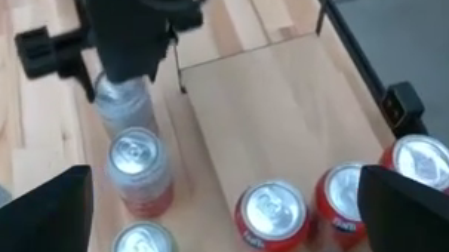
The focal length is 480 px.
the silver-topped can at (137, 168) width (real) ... 0.062 m
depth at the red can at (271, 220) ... 0.402 m
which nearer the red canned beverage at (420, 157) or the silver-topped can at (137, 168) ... The red canned beverage
